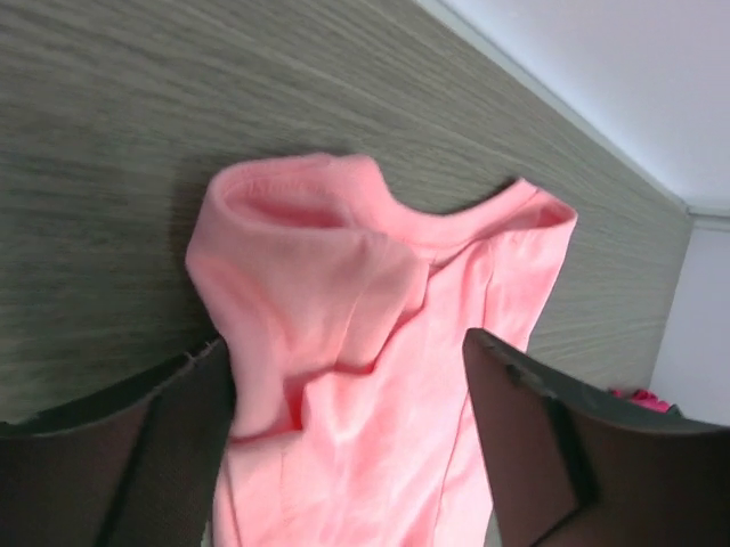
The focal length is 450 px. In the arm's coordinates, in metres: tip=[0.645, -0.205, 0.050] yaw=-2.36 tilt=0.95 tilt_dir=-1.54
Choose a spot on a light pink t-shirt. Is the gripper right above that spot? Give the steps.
Light pink t-shirt: at (343, 295)
Spot straight below the gripper: (345, 326)
Error right in the picture ≈ -0.002 m
Error up in the picture ≈ 0.012 m
Picture right, in the arm's axes = (cos(yaw), sin(yaw)) = (cos(-2.36), sin(-2.36)) = (-0.710, -0.704)
Picture up, in the arm's axes = (-sin(yaw), cos(yaw)) = (0.704, -0.710)
Move = error right × picture right + error up × picture up = -0.002 × (-0.710, -0.704) + 0.012 × (0.704, -0.710) = (0.010, -0.007) m
Target = tip + move = (0.645, -0.205) + (0.010, -0.007) = (0.655, -0.212) m
Length of the move = √(0.010² + (-0.007)²) = 0.012 m
Lined up (within 0.02 m)? 0.012 < 0.02, so yes
